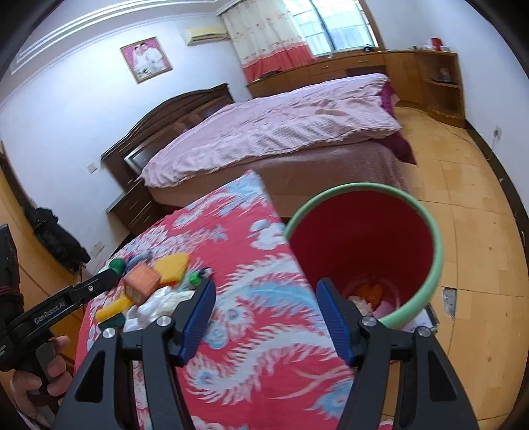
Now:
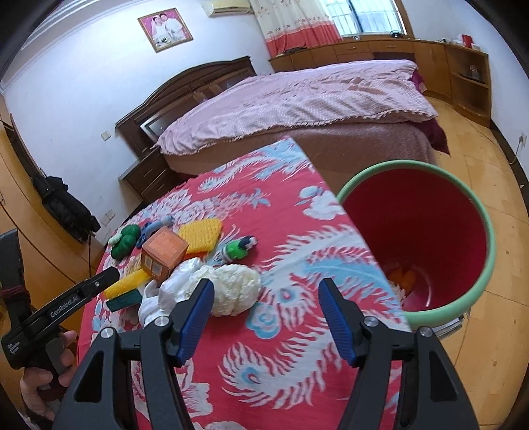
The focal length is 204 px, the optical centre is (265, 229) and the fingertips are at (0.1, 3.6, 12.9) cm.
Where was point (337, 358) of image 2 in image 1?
[269, 364]
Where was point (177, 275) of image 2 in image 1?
[151, 300]
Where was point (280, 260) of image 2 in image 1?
[230, 286]
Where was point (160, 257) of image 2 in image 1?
[138, 286]
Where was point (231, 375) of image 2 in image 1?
[192, 378]
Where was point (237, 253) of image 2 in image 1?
[196, 281]
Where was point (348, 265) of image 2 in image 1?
[282, 288]
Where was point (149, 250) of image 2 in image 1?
[129, 281]
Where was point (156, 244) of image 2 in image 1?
[134, 276]
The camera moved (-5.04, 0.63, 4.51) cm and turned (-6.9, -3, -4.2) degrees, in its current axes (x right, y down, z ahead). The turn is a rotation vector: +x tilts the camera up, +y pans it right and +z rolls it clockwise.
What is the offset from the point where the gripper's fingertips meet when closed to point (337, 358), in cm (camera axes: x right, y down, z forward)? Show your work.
In image 1: (269, 364)
Lens distortion: too large to triangulate
Depth by eye: about 12.4 cm
Right of the camera: about 5.4 cm
Down from the camera: about 9.7 cm
Offset = (right, down, depth) - fingertips = (5.4, 9.7, 12.4) - (0.1, 3.6, 12.9) = (5.3, 6.1, -0.5) cm
Between the fingers? no
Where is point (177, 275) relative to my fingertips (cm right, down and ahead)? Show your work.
In image 1: (151, 300)
Lens distortion: too large to triangulate
Depth by eye: about 20.6 cm
Right of the camera: about -9.8 cm
Down from the camera: about 5.0 cm
Offset = (right, down, depth) - fingertips = (-9.8, 5.0, 20.6) - (0.1, 3.6, 12.9) = (-9.9, 1.4, 7.7) cm
Between the fingers? no
